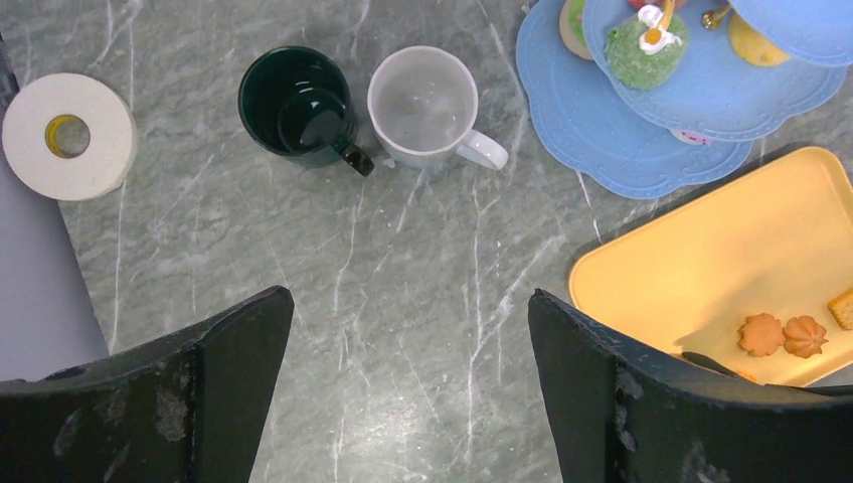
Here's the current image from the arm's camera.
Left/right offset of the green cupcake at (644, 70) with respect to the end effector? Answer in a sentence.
It comes to 16.5 centimetres to the right.
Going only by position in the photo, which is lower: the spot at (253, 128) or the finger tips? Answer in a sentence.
In the photo, the finger tips appear lower than the spot at (253, 128).
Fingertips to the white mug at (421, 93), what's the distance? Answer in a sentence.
Distance is 30.1 centimetres.
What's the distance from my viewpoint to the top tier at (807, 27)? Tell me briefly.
About 23.6 centimetres from the camera.
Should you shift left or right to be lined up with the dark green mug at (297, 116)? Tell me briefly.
Going by the photo, left.
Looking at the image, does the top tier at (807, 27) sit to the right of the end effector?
Yes.
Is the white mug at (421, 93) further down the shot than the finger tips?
No.
